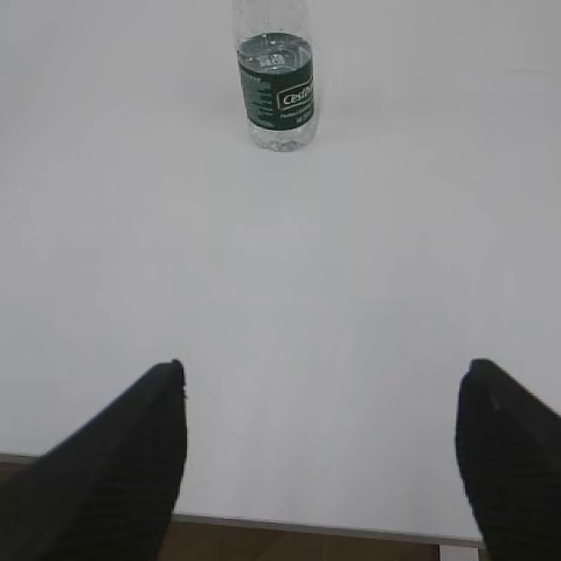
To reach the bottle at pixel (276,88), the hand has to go left.
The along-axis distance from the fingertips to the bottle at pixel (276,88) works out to 0.363 m.
